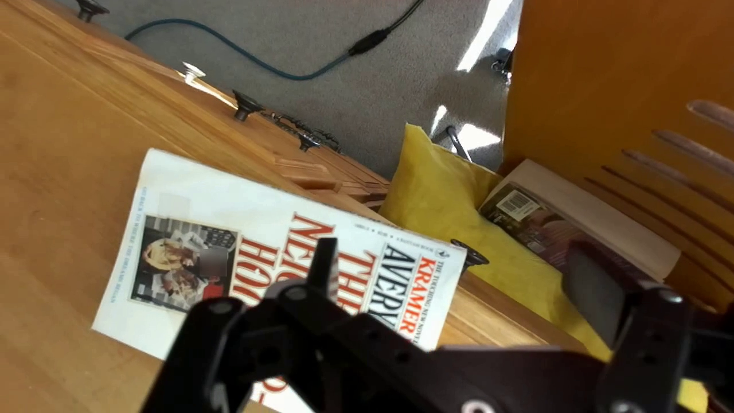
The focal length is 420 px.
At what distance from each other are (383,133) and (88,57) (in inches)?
29.38

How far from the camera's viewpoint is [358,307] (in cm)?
20.5

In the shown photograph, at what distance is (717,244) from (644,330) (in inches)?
13.12

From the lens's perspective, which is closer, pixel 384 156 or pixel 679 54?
pixel 679 54

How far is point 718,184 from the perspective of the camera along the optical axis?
0.907 ft

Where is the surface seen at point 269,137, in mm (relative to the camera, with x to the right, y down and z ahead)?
(-85, -60, 358)

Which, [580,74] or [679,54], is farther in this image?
[580,74]

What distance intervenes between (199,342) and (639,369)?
0.297 feet

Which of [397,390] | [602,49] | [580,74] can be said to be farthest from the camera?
[580,74]

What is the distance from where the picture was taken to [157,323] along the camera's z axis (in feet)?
0.749

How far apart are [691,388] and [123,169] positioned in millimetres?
536

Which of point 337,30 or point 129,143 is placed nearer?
point 129,143

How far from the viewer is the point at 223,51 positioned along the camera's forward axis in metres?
1.085

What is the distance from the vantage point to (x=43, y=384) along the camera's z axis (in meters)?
0.274

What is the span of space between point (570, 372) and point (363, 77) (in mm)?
971

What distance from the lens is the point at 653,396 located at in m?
0.072

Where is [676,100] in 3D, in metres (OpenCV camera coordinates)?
(0.167, -0.059, 0.229)

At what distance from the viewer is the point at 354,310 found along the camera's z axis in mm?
206

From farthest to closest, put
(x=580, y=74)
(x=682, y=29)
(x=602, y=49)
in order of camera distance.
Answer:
(x=580, y=74)
(x=602, y=49)
(x=682, y=29)

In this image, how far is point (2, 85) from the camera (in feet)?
0.897

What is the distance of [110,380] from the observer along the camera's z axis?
0.262 meters

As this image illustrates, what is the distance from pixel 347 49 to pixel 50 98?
0.816m

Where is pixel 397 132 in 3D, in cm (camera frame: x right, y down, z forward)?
(6.2, -17.5, 97.6)
